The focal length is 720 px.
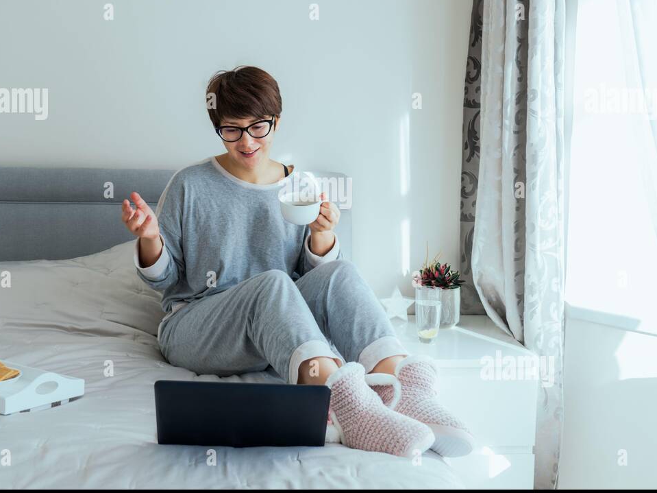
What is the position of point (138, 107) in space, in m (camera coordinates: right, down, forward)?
(-0.68, -0.50, 2.54)

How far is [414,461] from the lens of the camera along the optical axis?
1239 mm

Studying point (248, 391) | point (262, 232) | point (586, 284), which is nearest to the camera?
point (248, 391)

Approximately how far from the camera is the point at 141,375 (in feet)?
5.59

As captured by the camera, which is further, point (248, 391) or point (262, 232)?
point (262, 232)

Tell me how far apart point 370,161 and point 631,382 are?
114cm

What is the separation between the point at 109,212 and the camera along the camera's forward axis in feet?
8.08

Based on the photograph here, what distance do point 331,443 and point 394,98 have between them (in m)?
1.60

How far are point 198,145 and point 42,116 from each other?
56cm

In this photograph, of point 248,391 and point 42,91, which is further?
point 42,91

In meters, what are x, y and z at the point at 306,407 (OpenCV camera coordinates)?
(-0.04, 0.27, 1.23)

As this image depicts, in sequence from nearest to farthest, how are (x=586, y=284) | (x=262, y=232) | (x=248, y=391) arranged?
(x=248, y=391), (x=262, y=232), (x=586, y=284)

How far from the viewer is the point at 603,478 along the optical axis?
2.19 meters

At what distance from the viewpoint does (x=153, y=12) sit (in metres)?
2.50

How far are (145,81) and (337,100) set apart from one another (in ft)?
2.26

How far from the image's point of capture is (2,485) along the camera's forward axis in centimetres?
112

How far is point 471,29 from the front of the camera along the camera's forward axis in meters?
2.56

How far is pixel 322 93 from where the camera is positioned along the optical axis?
102 inches

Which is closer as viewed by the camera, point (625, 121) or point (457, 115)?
point (625, 121)

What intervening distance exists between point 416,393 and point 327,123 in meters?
1.40

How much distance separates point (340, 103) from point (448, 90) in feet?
1.31

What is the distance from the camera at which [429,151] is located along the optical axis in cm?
264

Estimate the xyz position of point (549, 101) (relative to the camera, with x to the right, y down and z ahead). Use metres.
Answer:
(0.67, -0.44, 2.18)
